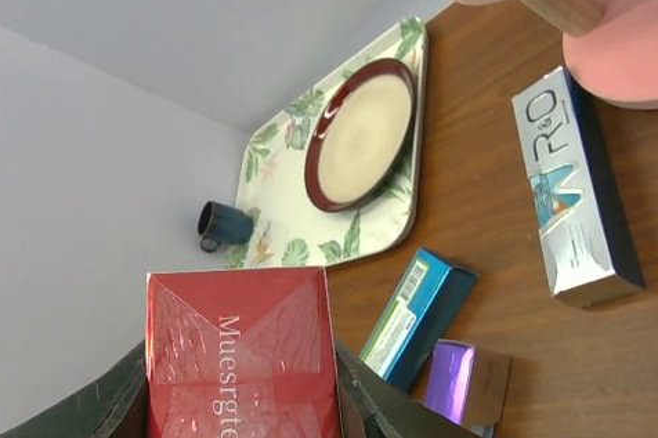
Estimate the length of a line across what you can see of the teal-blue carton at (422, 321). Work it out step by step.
True size ≈ 5.8 cm
Edges: (389, 302), (443, 334)
Apparent size = sqrt((443 - 389)^2 + (334 - 302)^2) = 63 px
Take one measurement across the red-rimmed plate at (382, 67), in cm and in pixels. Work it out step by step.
True size ≈ 20.1 cm
Edges: (323, 210), (398, 61)
Apparent size = sqrt((398 - 323)^2 + (210 - 61)^2) = 167 px
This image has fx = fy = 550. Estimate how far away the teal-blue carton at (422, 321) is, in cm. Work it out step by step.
Distance = focal length * true size / apparent size = 550 * 5.8 / 63 = 50.6 cm
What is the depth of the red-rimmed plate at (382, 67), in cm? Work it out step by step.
Distance = focal length * true size / apparent size = 550 * 20.1 / 167 = 66.2 cm
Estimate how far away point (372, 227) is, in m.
0.646
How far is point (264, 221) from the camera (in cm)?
90.0
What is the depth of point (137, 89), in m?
0.938
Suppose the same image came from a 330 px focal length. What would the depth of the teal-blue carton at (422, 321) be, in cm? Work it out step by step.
Distance = focal length * true size / apparent size = 330 * 5.8 / 63 = 30.4 cm
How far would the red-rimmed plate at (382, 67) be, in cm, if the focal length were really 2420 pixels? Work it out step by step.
Distance = focal length * true size / apparent size = 2420 * 20.1 / 167 = 291.3 cm
